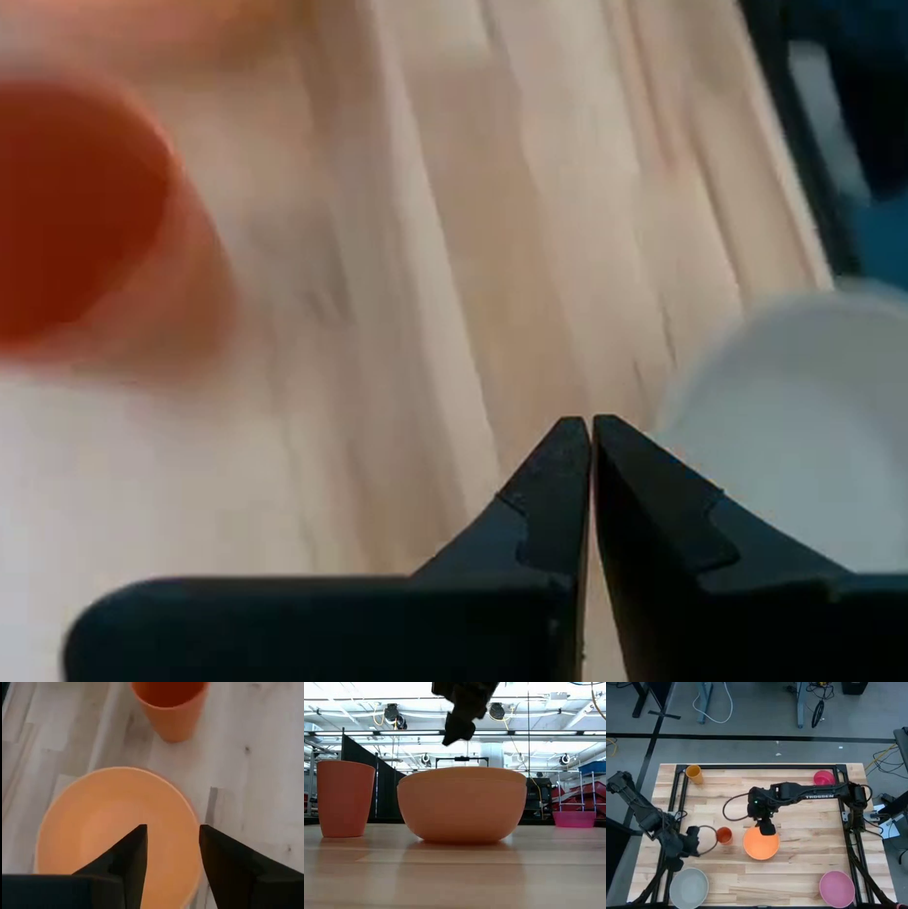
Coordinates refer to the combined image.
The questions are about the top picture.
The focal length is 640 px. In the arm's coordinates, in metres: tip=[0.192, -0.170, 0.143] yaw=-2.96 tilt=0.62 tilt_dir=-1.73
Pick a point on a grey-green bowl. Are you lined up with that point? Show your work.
Grey-green bowl: pixel (881, 438)
Where the gripper would land if lowered vertically: (473, 469)
Offset right in the image ≈ 0.194 m
Offset up in the image ≈ 0.014 m
Image right, in the arm's axes = (cos(yaw), sin(yaw)) = (cos(-2.96), sin(-2.96)) = (-0.984, -0.181)
Image up, in the arm's axes = (-sin(yaw), cos(yaw)) = (0.181, -0.984)
Move = offset right · image right + offset up · image up = 0.194 · (-0.984, -0.181) + 0.014 · (0.181, -0.984) = (-0.188, -0.049) m
Target = tip + move = (0.192, -0.170) + (-0.188, -0.049) = (0.004, -0.219) m
Distance to move = √((-0.188)² + (-0.049)²) = 0.194 m
Lined up (within 0.02 m)? 0.194 ≥ 0.02, so no
